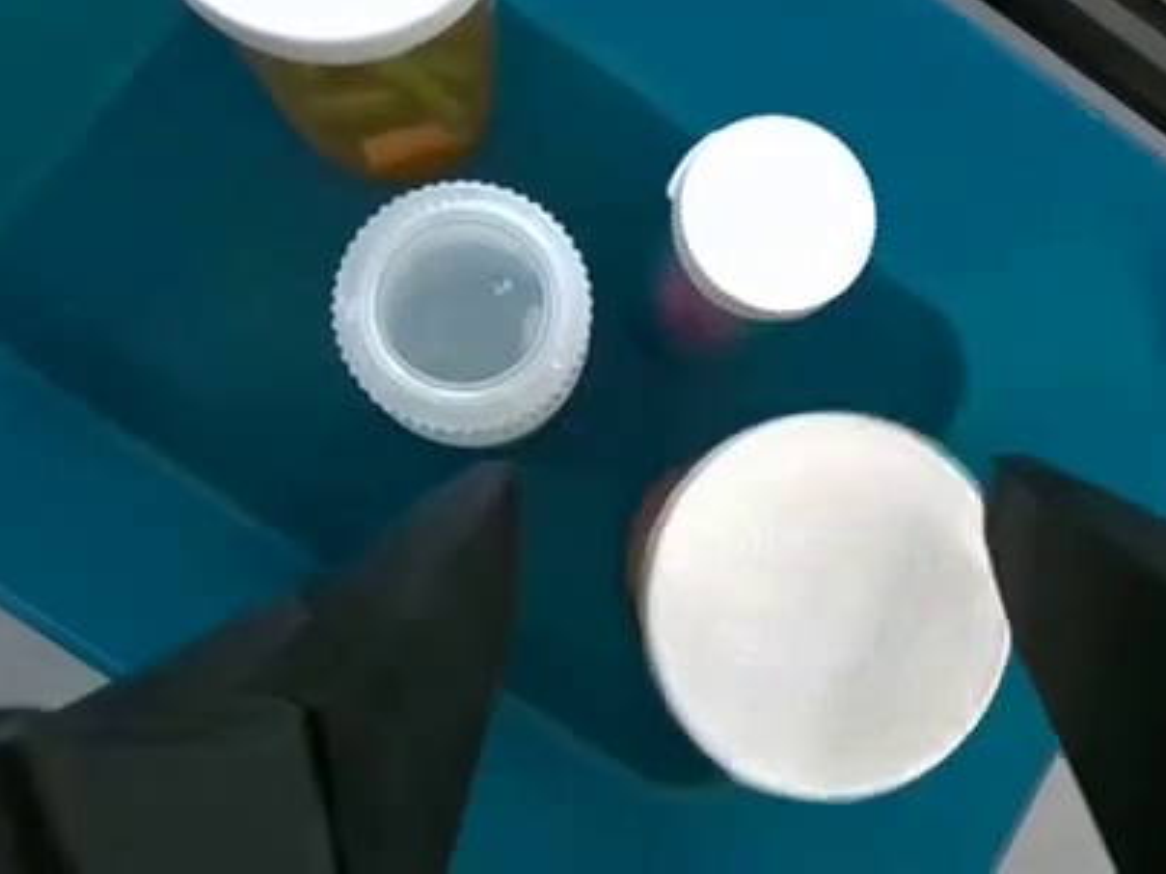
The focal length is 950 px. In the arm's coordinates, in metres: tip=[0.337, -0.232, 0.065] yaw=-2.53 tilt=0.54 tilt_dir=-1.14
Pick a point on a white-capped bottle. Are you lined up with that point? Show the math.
White-capped bottle: at (820, 600)
Spot straight below the gripper: (763, 506)
Offset right in the image ≈ 0.006 m
Offset up in the image ≈ -0.012 m
Image right, in the arm's axes = (cos(yaw), sin(yaw)) = (cos(-2.53), sin(-2.53)) = (-0.819, -0.574)
Image up, in the arm's axes = (-sin(yaw), cos(yaw)) = (0.574, -0.819)
Move = offset right × image right + offset up × image up = 0.006 × (-0.819, -0.574) + (-0.012) × (0.574, -0.819) = (-0.012, 0.006) m
New position = tip + move = (0.337, -0.232) + (-0.012, 0.006) = (0.325, -0.226) m
Distance to move = √((-0.012)² + 0.006²) = 0.013 m
Lined up (within 0.02 m)? 0.013 < 0.02, so yes
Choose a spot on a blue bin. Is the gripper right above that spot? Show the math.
Blue bin: at (1124, 328)
Spot straight below the gripper: (763, 506)
Offset right in the image ≈ 0.059 m
Offset up in the image ≈ 0.026 m
Image right, in the arm's axes = (cos(yaw), sin(yaw)) = (cos(-2.53), sin(-2.53)) = (-0.819, -0.574)
Image up, in the arm's axes = (-sin(yaw), cos(yaw)) = (0.574, -0.819)
Move = offset right × image right + offset up × image up = 0.059 × (-0.819, -0.574) + 0.026 × (0.574, -0.819) = (-0.033, -0.055) m
New position = tip + move = (0.337, -0.232) + (-0.033, -0.055) = (0.304, -0.287) m
Distance to move = √((-0.033)² + (-0.055)²) = 0.064 m
Lined up (within 0.02 m)? 0.064 ≥ 0.02, so no
